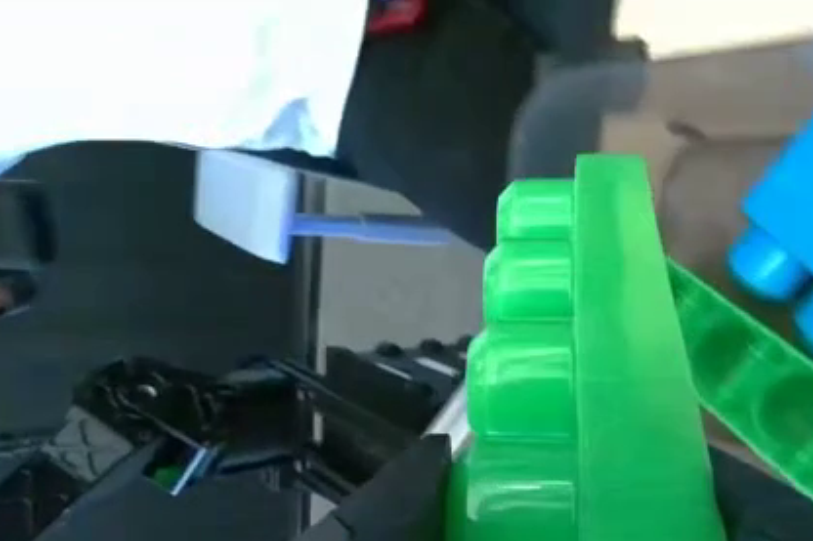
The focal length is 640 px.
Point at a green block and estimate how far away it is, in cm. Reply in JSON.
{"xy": [583, 530], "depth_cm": 8.1}
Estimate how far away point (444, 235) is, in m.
0.91
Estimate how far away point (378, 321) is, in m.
1.95
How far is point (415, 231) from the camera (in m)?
0.88
